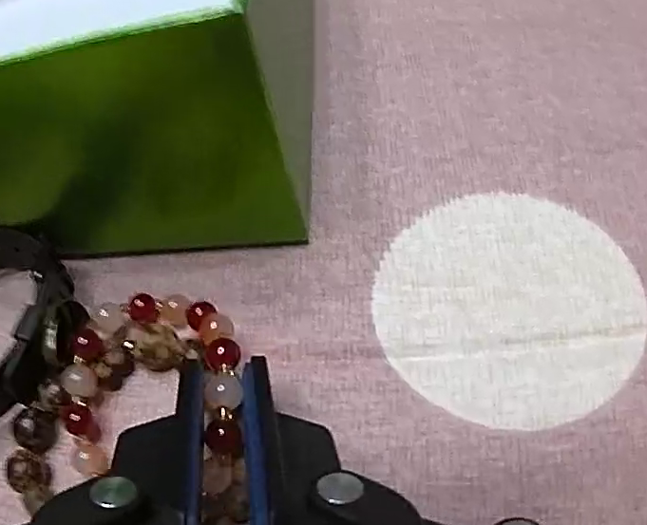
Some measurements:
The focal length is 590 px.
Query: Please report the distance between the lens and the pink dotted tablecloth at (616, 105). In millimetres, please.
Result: 175
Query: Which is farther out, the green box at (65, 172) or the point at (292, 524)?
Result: green box at (65, 172)
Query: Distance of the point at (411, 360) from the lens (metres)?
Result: 0.14
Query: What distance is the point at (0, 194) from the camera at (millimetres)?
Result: 142
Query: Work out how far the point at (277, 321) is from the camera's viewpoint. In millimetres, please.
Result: 149
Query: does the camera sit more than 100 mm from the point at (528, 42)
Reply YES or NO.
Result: YES.
